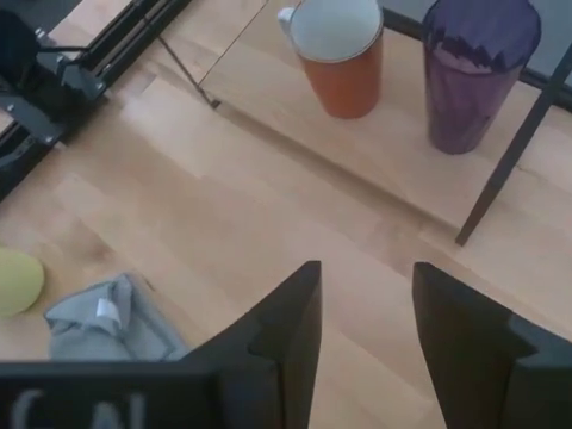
Measuring the gap starting at the purple tumbler and ending at the gripper, which direction would the ruler point, from the camera's view, left or right?
=> Left
To slip past the purple tumbler without contact, should the gripper travel along the right or left part of the frame?
=> Left
